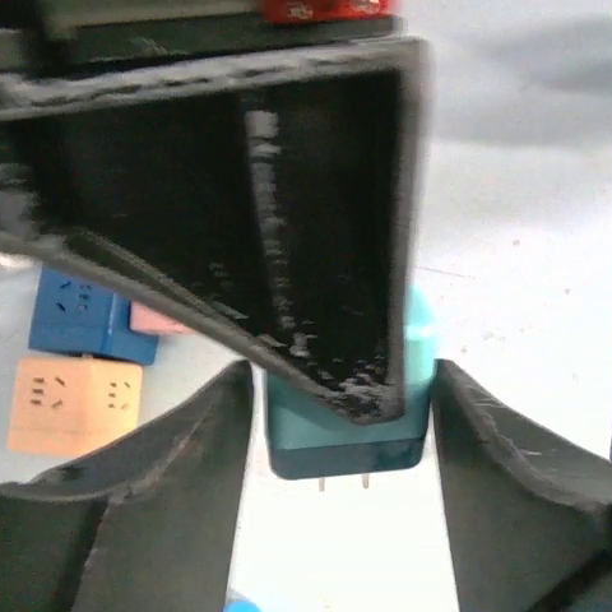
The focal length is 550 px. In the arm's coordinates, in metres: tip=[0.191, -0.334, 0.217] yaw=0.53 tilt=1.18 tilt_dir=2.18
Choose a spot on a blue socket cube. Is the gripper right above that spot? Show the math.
Blue socket cube: at (75, 313)
Spot straight below the gripper: (342, 372)
Gap right in the image ≈ -0.197 m
Gap up in the image ≈ 0.067 m
Image right, in the arm's axes = (cos(yaw), sin(yaw)) = (cos(0.53), sin(0.53)) = (0.863, 0.506)
Image up, in the arm's axes = (-sin(yaw), cos(yaw)) = (-0.506, 0.863)
Move = gap right * image right + gap up * image up = -0.197 * (0.863, 0.506) + 0.067 * (-0.506, 0.863) = (-0.204, -0.042) m
Goal = tip + move = (0.191, -0.334) + (-0.204, -0.042) = (-0.013, -0.376) m
Length of the move = sqrt((-0.204)^2 + (-0.042)^2) = 0.208 m
Lined up (within 0.02 m)? 0.208 >= 0.02, so no
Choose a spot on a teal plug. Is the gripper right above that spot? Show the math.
Teal plug: at (343, 446)
Spot straight below the gripper: (342, 372)
Gap right in the image ≈ 0.002 m
Gap up in the image ≈ -0.020 m
Image right, in the arm's axes = (cos(yaw), sin(yaw)) = (cos(0.53), sin(0.53)) = (0.863, 0.506)
Image up, in the arm's axes = (-sin(yaw), cos(yaw)) = (-0.506, 0.863)
Move = gap right * image right + gap up * image up = 0.002 * (0.863, 0.506) + (-0.020) * (-0.506, 0.863) = (0.012, -0.016) m
Goal = tip + move = (0.191, -0.334) + (0.012, -0.016) = (0.203, -0.350) m
Length of the move = sqrt(0.012^2 + (-0.016)^2) = 0.02000 m
Lined up (within 0.02 m)? 0.02000 >= 0.02, so no
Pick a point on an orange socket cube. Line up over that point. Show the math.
Orange socket cube: at (73, 404)
Spot straight below the gripper: (342, 372)
Gap right in the image ≈ -0.188 m
Gap up in the image ≈ 0.010 m, after correcting for the viewing angle (in raw pixels, the point is below the landing spot)
Image right, in the arm's axes = (cos(yaw), sin(yaw)) = (cos(0.53), sin(0.53)) = (0.863, 0.506)
Image up, in the arm's axes = (-sin(yaw), cos(yaw)) = (-0.506, 0.863)
Move = gap right * image right + gap up * image up = -0.188 * (0.863, 0.506) + 0.010 * (-0.506, 0.863) = (-0.167, -0.086) m
Goal = tip + move = (0.191, -0.334) + (-0.167, -0.086) = (0.024, -0.420) m
Length of the move = sqrt((-0.167)^2 + (-0.086)^2) = 0.188 m
Already lined up (within 0.02 m)? 0.188 >= 0.02, so no
